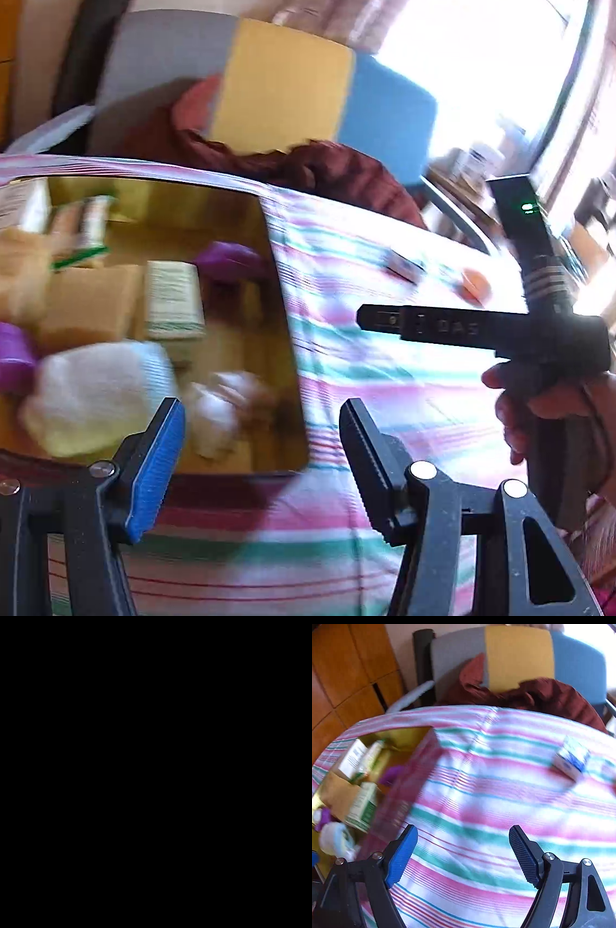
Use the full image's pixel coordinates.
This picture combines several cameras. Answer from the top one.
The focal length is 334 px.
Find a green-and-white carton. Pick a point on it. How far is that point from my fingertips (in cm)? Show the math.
Where the fingertips would meet: at (261, 400), depth ≈ 13.1 cm
Green-and-white carton: at (174, 299), depth ≈ 20.5 cm
Forward = object depth − fingertip depth = 20.5 − 13.1 = 7.4 cm
Right of the fingertips ≈ -5.4 cm
Down from the fingertips ≈ -4.3 cm
Distance = √(forward² + right² + down²) = √(7.4² + (-5.4)² + (-4.3)²) = 10.1 cm
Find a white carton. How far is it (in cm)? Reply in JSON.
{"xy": [14, 207], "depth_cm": 21.2}
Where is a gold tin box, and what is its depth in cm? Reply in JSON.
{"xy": [251, 230], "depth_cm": 33.3}
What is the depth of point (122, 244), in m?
0.30
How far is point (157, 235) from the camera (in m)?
0.32
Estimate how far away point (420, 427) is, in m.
0.23
